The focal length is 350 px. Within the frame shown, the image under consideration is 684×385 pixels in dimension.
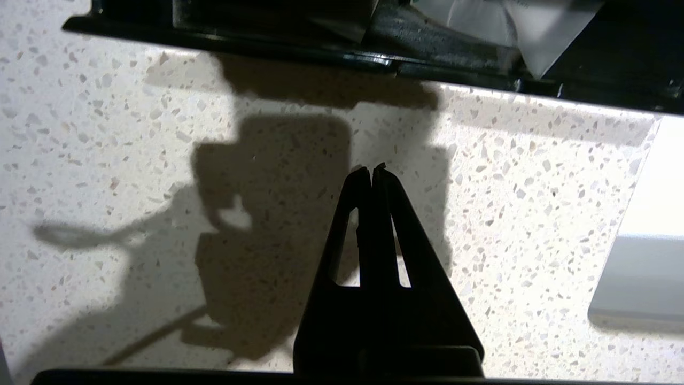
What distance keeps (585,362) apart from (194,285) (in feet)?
0.765

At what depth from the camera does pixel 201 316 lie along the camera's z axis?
18.7 cm

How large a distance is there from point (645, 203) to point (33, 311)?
0.324m

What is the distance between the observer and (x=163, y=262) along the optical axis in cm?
17.5

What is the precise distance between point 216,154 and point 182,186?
0.023 m

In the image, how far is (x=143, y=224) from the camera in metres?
0.168

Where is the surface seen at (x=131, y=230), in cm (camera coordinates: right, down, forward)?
(-10.3, 1.7, 16.9)

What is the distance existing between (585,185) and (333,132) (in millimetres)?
130

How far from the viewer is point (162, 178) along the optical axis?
16.1 cm

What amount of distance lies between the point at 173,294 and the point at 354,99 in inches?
5.38

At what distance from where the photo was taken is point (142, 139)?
0.155 meters

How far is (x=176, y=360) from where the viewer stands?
19.7 cm

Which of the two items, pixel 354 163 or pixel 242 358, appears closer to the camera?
pixel 354 163

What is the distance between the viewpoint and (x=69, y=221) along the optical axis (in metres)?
0.166

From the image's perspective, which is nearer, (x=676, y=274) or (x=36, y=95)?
(x=36, y=95)

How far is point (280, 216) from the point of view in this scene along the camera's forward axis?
6.69 inches

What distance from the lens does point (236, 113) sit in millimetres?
153

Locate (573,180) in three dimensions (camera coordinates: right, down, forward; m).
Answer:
(0.116, -0.008, 0.172)

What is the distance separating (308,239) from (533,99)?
12.5 centimetres

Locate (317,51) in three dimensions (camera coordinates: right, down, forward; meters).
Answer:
(-0.010, -0.058, 0.138)

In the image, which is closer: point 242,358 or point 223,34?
point 223,34
